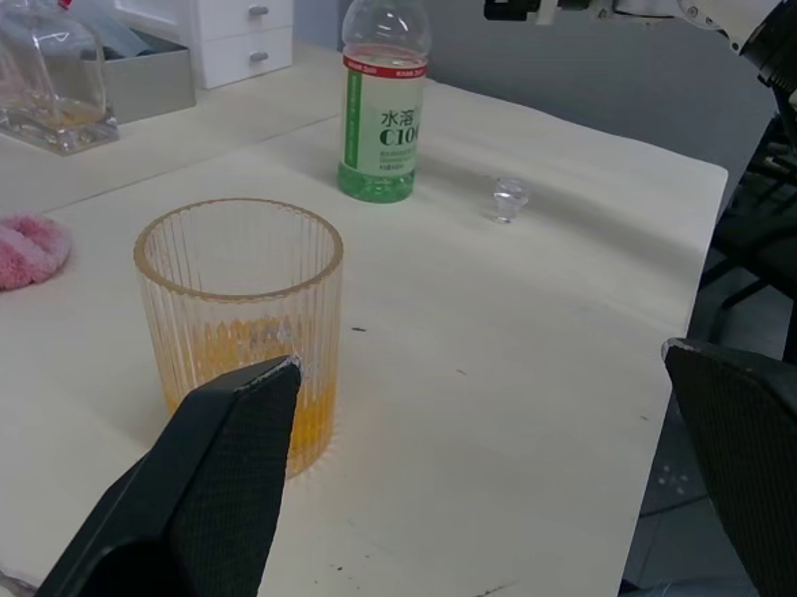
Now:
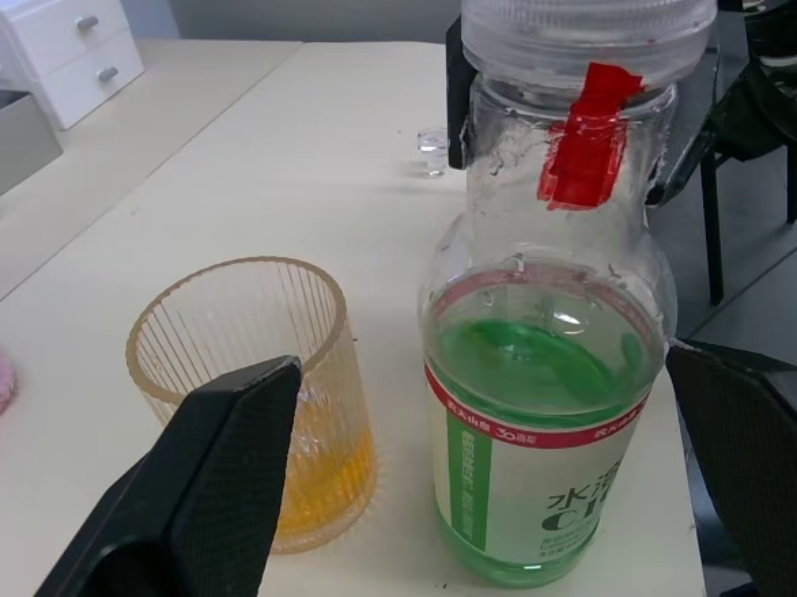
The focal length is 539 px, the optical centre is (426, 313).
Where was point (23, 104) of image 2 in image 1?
[179, 55]
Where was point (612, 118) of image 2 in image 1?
moved
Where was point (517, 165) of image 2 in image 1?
moved
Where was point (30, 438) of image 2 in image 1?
[51, 309]
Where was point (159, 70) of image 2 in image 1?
[304, 67]
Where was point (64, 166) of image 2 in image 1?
[190, 115]
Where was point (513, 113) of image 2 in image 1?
moved
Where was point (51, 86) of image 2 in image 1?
[208, 50]
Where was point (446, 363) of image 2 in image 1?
moved
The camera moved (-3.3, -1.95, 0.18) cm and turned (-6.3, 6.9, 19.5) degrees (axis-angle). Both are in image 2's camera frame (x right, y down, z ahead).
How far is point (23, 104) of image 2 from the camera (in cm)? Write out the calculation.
Same point in image 1: (179, 55)
Lens distortion: small
With the camera's turn undone = (179, 55) rotated by (6.3, -6.9, -19.5) degrees = (-15, 80)
Parallax in x = -15 - 23 = -38 px
Pixels from centre = -15 - 426 = -441 px
Depth = (focal length * move right - pixels from centre * move ahead) / parallax = (539 * (-3.3) - (-441) * 0.18) / (-38) = (-1778.7 - (-79.38)) / (-38) = -1699.32 / (-38) = 44.7 cm
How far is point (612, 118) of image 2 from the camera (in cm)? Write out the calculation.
Same point in image 1: it moved, so can't triangulate
Depth by eye ≈ 8.8 cm
